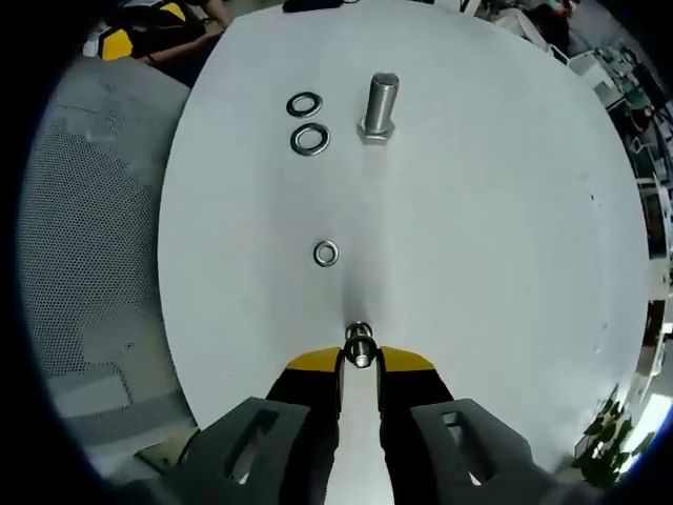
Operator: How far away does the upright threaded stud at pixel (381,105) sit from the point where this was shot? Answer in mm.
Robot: 136 millimetres
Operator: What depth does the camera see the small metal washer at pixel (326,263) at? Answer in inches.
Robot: 6.6 inches
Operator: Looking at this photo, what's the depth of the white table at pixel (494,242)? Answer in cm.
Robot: 17.4 centimetres
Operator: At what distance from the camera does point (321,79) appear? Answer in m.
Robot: 0.190 metres
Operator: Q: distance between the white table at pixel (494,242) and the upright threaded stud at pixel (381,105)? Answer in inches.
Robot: 6.0 inches
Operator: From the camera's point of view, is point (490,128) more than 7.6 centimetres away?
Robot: Yes
